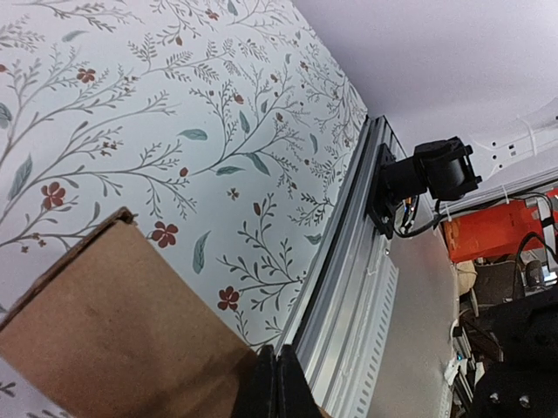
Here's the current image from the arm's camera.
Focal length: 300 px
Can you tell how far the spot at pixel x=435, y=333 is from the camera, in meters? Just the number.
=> 0.499
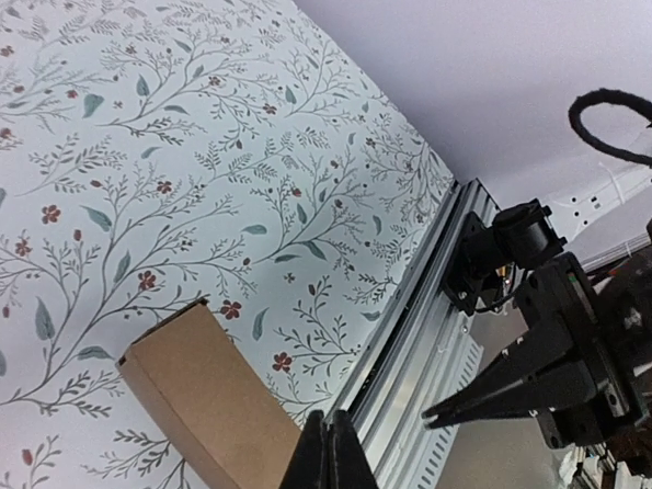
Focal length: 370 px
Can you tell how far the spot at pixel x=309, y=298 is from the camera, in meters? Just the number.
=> 0.353
